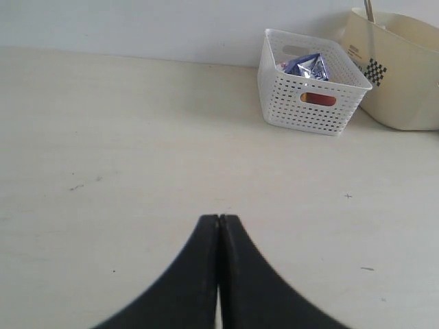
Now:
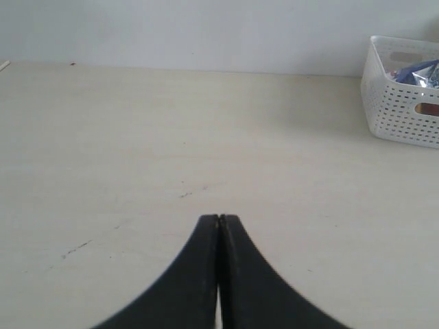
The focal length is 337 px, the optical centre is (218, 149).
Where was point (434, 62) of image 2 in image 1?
[316, 55]
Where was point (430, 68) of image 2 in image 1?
[312, 60]
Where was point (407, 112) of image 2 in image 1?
[294, 101]
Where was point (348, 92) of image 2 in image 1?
[246, 81]
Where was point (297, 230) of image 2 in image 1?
[194, 215]
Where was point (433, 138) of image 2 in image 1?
[316, 124]
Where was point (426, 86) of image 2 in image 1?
[309, 77]
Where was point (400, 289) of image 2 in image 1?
[284, 261]
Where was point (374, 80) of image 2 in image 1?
[267, 71]
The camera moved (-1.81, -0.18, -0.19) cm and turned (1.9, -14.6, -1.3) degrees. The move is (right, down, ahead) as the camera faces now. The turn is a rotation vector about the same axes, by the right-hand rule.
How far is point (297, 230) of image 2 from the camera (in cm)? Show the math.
Same point in image 1: (194, 215)
Lens distortion: small
Without the rotation = (194, 215) rotated by (-1.9, 14.6, 1.3) degrees = (279, 228)
Shift in x = 279 - 297 = -18 px
Pixels from centre = 279 - 218 = 61 px
Depth = (focal length × move right - pixels from centre × move ahead) / shift = (337 × (-1.81) - 61 × (-0.19)) / (-18) = (-609.97 - (-11.59)) / (-18) = -598.38 / (-18) = 33.2 cm
